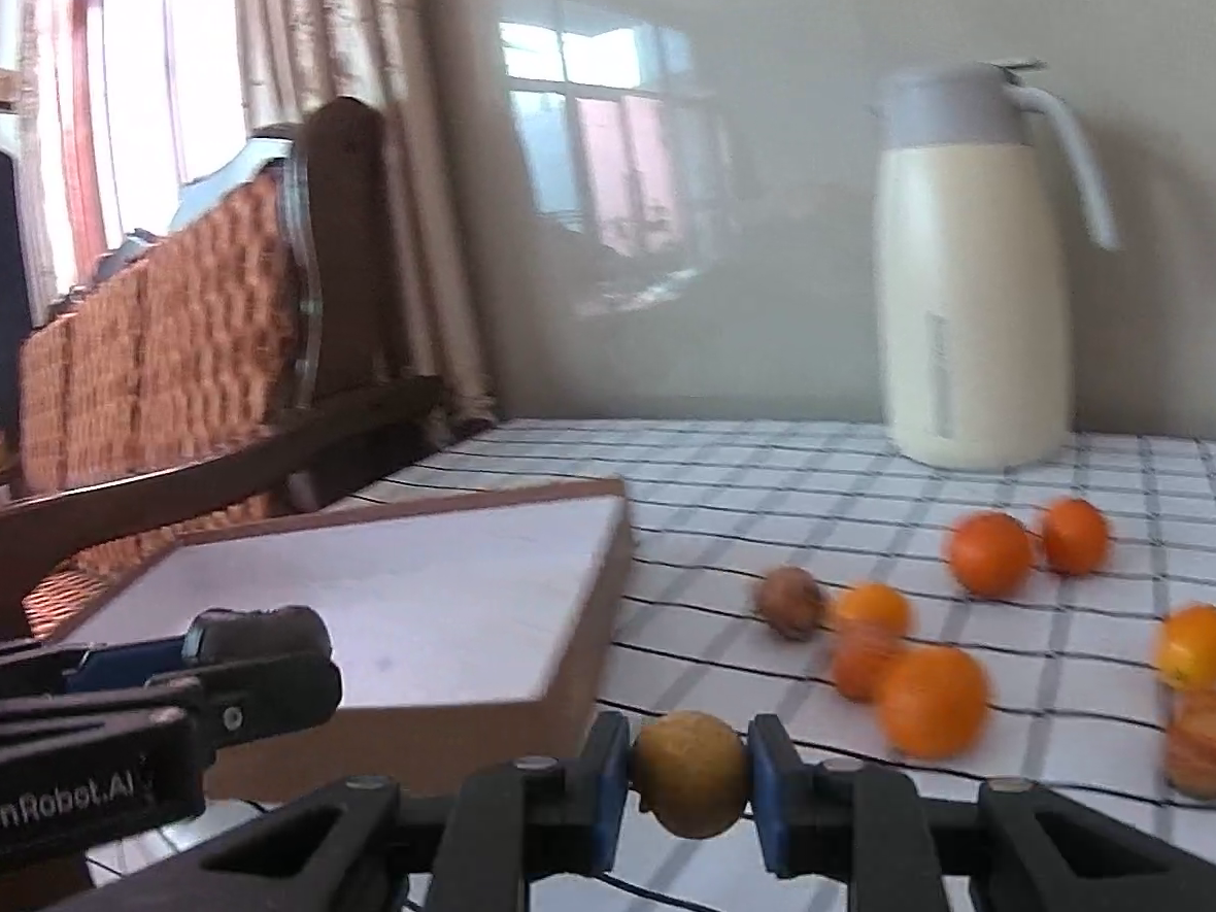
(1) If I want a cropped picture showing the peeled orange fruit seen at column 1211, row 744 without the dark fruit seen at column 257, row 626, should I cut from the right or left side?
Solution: left
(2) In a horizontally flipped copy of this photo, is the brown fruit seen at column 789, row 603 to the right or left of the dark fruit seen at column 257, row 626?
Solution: left
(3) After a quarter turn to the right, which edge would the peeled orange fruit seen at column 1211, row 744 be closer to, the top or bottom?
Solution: bottom
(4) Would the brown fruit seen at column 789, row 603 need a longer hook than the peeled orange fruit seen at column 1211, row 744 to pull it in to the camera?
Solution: yes
